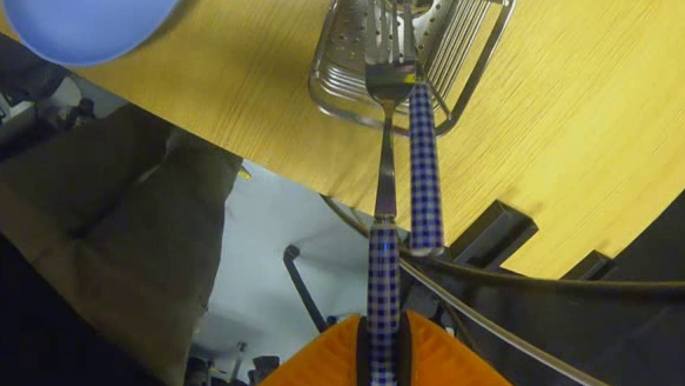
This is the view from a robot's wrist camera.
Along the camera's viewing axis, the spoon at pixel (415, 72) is 16.7 cm out.
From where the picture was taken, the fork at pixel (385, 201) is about 15.0 cm away.
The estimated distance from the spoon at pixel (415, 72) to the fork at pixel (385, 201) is 7.1 cm.
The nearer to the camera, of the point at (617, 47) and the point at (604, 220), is the point at (617, 47).
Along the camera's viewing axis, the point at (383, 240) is 14.2 cm out.
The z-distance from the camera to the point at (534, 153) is 30.7 cm.
